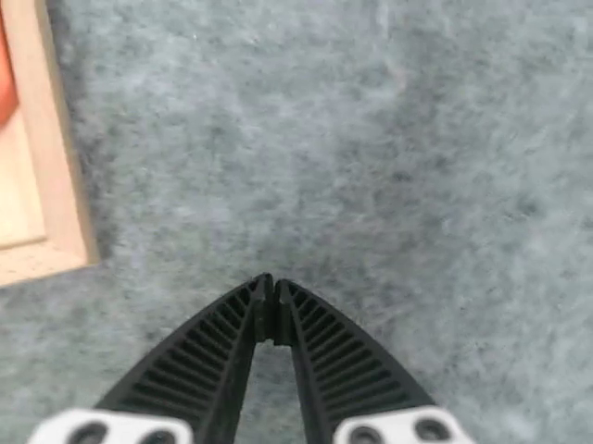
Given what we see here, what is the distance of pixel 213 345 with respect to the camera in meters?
0.097

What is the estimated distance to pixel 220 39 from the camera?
0.142m

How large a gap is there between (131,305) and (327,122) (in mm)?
87

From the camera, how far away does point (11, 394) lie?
0.124 metres

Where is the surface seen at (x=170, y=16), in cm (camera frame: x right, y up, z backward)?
(-4.5, 7.0, -14.1)

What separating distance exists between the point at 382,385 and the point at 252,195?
75mm

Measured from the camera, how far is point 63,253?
12.2cm

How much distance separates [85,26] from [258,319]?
111 millimetres

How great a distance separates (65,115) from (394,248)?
4.49 inches

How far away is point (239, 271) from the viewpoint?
135mm

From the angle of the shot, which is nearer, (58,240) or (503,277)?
(58,240)

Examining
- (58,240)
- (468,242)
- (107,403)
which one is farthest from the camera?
(468,242)

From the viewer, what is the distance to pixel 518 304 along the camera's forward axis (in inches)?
5.71

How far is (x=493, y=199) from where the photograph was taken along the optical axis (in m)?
0.148

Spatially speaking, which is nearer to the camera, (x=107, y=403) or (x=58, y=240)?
(x=107, y=403)

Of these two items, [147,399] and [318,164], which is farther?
[318,164]

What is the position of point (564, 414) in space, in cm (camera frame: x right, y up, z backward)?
(8.9, -6.6, -14.3)

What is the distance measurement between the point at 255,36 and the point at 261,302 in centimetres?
9.1

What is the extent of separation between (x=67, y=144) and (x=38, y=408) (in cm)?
8.0

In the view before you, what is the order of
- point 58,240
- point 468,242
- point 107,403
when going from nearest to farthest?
point 107,403
point 58,240
point 468,242

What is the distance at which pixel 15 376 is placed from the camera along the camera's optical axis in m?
0.125

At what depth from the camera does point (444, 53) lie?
0.151 meters

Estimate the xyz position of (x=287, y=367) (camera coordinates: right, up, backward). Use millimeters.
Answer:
(-6, -47, -134)
